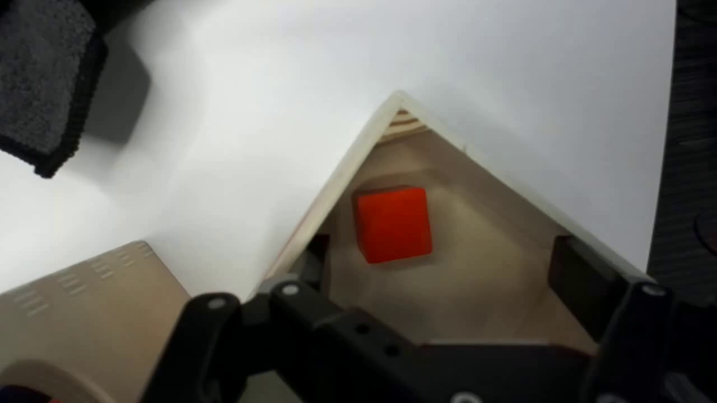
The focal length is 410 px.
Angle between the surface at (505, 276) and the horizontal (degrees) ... 2°
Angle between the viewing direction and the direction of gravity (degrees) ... 7°
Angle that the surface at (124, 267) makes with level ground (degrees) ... 90°
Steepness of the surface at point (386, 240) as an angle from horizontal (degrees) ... 4°
